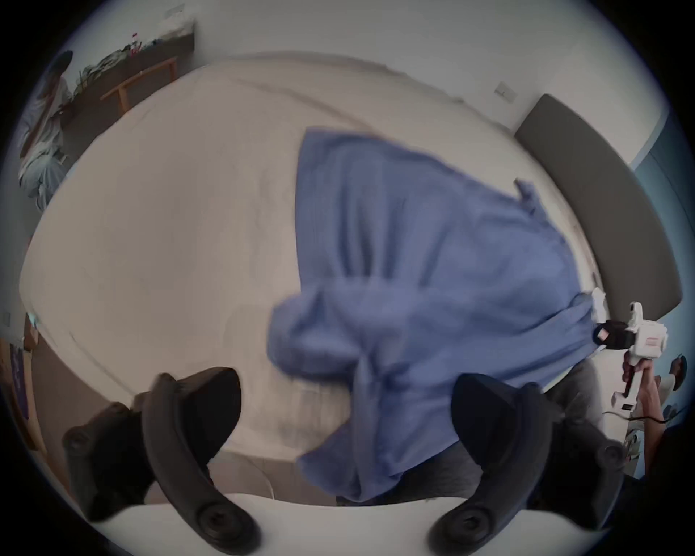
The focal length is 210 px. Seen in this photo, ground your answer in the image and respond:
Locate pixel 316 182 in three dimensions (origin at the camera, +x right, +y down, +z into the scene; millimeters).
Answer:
(-33, -103, 205)

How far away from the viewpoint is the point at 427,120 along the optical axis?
369mm

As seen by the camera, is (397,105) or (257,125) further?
(397,105)

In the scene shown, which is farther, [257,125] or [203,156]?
[257,125]

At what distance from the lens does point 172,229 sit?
0.500 feet

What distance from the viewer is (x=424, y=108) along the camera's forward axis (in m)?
0.419

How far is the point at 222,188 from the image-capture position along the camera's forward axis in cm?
17.8

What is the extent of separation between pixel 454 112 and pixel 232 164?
2.533 feet

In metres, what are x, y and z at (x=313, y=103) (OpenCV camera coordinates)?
(-0.063, -0.316, 0.280)

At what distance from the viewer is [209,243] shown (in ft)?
0.520

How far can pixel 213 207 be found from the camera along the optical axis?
0.560 ft

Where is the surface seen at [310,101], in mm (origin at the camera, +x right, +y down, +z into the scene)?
(-68, -325, 282)

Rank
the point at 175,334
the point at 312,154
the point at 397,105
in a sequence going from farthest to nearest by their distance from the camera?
the point at 397,105 → the point at 312,154 → the point at 175,334

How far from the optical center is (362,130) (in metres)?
0.262

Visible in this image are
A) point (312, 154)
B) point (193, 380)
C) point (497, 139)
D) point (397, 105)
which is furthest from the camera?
point (497, 139)

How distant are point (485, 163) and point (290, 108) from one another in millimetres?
422

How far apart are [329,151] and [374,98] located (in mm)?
304

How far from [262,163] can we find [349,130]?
14.7 cm

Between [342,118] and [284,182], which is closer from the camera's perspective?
[284,182]

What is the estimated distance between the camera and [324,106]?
280 mm

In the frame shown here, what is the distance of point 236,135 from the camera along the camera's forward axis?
8.11 inches

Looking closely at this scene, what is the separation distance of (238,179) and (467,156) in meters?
0.423

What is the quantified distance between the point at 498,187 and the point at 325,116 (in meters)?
0.353
